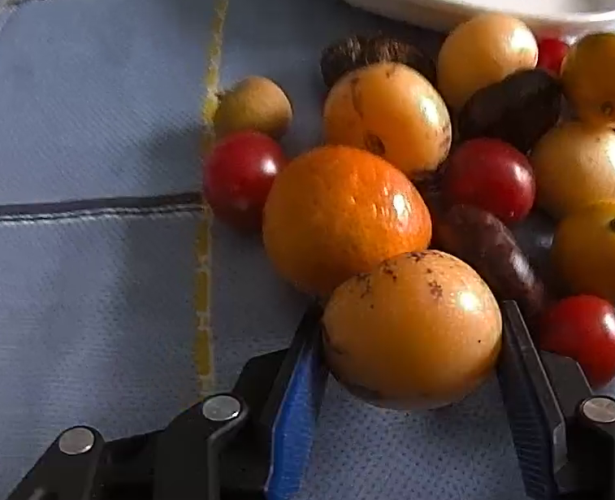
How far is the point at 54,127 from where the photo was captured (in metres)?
0.198

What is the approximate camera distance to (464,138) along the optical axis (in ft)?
0.573

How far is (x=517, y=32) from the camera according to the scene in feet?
0.568

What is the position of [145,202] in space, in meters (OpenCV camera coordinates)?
(-0.060, -0.016, 0.177)

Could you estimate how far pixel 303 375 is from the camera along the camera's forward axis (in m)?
0.095

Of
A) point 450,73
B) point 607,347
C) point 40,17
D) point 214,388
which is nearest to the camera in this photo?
point 607,347

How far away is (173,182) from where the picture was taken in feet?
0.597

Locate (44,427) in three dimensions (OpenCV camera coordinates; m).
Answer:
(-0.083, 0.055, 0.132)

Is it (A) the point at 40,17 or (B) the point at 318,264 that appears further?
(A) the point at 40,17

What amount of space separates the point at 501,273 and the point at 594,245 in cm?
3.4

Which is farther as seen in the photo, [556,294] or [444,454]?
[556,294]

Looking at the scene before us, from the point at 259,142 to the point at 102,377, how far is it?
9.0 centimetres

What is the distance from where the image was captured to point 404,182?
0.131m

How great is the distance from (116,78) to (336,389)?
0.556 ft

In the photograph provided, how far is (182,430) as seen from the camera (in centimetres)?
7.7

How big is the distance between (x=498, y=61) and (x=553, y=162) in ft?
0.148

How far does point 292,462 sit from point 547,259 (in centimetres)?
12.5

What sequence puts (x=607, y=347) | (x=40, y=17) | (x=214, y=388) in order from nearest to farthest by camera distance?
(x=607, y=347)
(x=214, y=388)
(x=40, y=17)

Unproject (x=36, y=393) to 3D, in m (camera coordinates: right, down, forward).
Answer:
(-0.088, 0.047, 0.138)

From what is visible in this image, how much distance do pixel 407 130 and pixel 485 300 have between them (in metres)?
0.069

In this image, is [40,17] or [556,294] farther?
[40,17]

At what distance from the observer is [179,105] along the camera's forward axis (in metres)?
0.204

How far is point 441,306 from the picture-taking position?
98 mm
